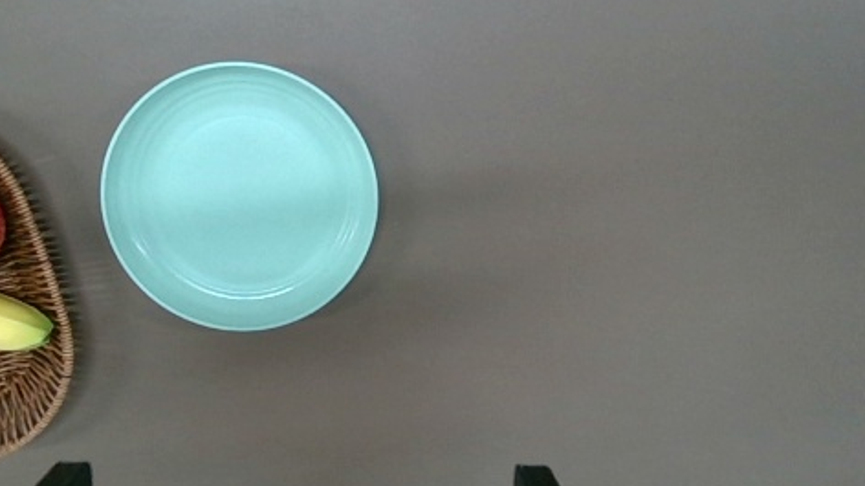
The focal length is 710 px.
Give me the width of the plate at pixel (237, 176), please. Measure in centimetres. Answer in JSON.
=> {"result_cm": 19.8}
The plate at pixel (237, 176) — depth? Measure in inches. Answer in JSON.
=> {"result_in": 20.8}
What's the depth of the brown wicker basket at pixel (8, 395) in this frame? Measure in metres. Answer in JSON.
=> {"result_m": 0.550}
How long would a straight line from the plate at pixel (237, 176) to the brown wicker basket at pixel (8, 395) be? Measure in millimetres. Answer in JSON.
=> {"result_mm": 250}
